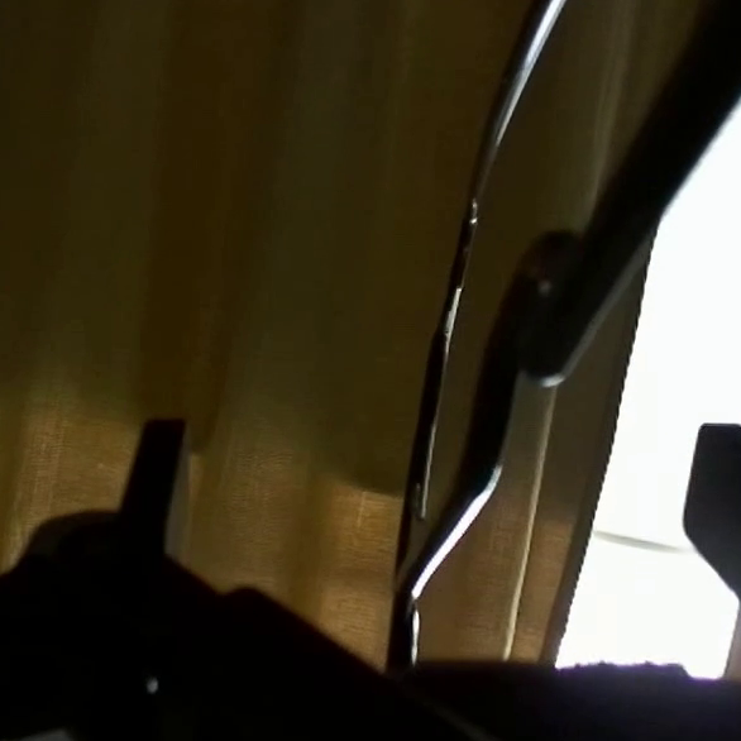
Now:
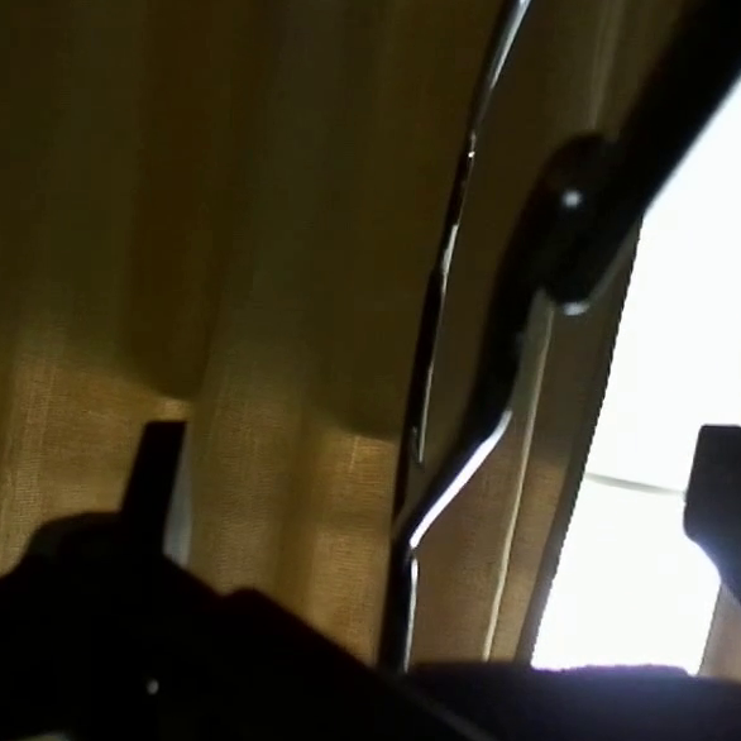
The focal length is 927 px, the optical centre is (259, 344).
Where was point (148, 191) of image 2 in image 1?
[161, 249]
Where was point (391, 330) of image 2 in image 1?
[398, 387]
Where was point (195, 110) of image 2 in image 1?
[207, 171]
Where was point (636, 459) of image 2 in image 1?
[644, 518]
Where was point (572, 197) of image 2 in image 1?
[545, 286]
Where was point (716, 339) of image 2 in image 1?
[721, 398]
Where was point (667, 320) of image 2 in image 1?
[671, 379]
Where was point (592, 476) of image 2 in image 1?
[600, 534]
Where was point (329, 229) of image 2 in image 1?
[337, 287]
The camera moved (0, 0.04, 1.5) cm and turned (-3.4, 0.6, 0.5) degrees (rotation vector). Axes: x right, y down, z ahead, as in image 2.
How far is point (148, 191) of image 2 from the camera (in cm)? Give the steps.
In image 1: (161, 249)
Lens distortion: small
Corrected for the turn = (161, 249) rotated by (3.4, -0.6, -0.5) degrees = (149, 194)
Disparity in y = 194 − 191 = 3 px, too small to triangulate
Estimated depth ≈ 102.3 cm
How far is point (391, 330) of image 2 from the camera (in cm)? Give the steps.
In image 1: (398, 387)
Lens distortion: small
Corrected for the turn = (398, 387) rotated by (3.4, -0.6, -0.5) degrees = (388, 331)
Disparity in x = 388 − 391 = -3 px, too small to triangulate
Estimated depth ≈ 98.6 cm
